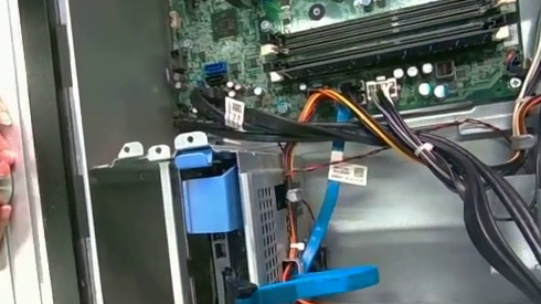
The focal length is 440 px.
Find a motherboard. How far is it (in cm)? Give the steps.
Location: (287, 8)
Edges: (170, 18), (518, 18)
Apparent span = 518 − 170 = 348 px
True span ≈ 24.6 cm
Depth = focal length × true span / apparent span = 440 × 24.6 / 348 = 31.1 cm
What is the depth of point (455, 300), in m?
0.317
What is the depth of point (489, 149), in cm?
29.7
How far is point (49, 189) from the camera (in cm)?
22.3
